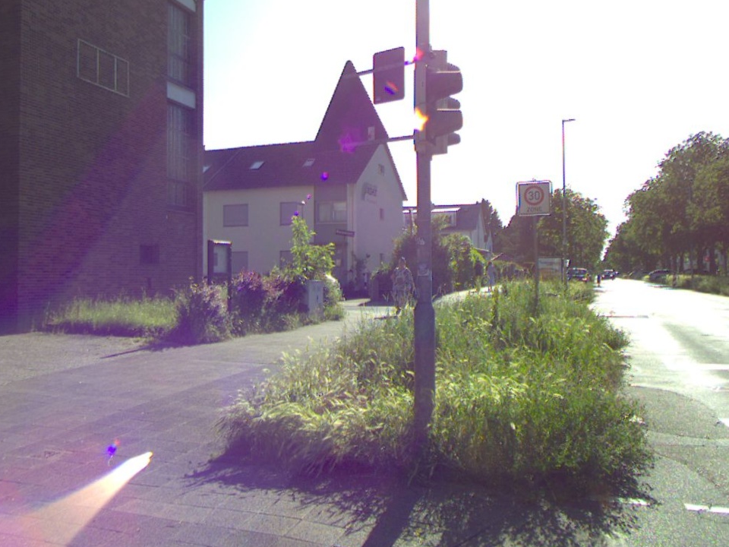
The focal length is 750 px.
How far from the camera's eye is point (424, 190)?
581 centimetres

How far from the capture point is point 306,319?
1875cm

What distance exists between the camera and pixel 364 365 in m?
7.97

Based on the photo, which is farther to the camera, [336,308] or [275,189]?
[275,189]

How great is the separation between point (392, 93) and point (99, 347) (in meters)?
8.43

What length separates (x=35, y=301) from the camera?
1529cm

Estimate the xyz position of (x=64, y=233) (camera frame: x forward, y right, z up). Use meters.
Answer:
(16.18, -6.75, 0.86)

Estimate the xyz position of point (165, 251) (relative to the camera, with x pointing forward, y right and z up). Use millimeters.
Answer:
(20467, -5545, 586)

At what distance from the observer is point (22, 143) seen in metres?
14.9

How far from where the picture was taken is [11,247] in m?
14.9

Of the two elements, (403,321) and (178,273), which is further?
(178,273)

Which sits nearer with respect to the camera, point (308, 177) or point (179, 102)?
point (179, 102)

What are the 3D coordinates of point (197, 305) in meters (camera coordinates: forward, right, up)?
(14.80, -3.37, -0.62)

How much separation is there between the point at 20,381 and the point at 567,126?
105 ft

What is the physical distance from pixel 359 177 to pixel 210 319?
28893mm

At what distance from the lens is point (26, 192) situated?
15016 millimetres

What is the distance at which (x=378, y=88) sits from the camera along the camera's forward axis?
622 centimetres

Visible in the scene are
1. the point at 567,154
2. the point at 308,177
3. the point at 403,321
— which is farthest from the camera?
the point at 308,177

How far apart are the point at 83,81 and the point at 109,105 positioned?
1.16 meters

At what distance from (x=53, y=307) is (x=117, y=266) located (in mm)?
2561

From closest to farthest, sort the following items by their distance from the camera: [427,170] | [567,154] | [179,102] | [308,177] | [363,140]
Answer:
[427,170]
[363,140]
[179,102]
[567,154]
[308,177]

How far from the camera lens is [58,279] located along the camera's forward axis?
16069mm

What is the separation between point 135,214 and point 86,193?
2.12m
